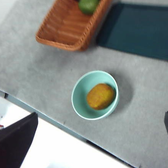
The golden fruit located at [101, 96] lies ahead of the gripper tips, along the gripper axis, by 26.2 cm.
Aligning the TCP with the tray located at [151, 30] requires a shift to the right.
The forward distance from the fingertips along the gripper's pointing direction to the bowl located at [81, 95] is 29.3 cm.
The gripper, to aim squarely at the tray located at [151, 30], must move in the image up.
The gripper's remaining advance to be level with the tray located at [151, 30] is 37.6 cm.
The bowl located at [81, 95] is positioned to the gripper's left.
